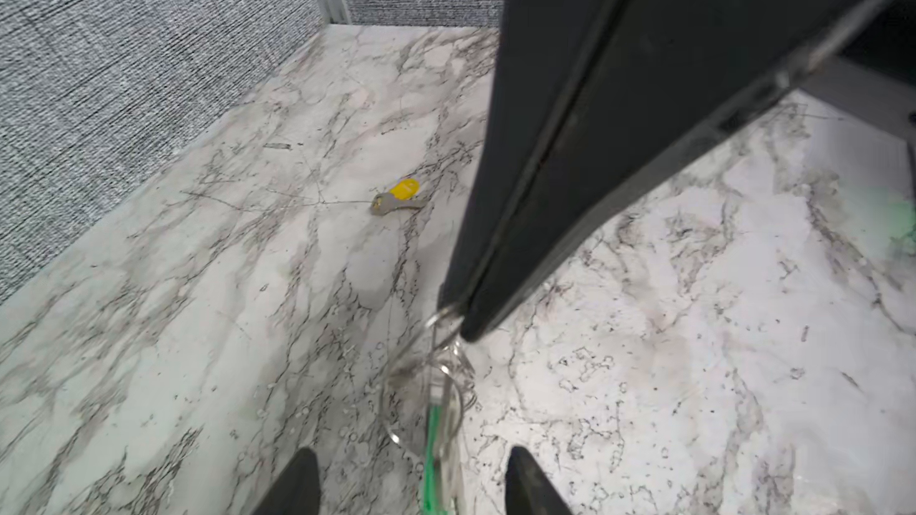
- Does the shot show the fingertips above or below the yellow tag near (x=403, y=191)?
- below
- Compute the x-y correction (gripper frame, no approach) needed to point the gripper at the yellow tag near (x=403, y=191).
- 2 mm right, 60 mm down
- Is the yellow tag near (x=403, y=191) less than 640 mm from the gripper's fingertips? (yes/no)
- yes
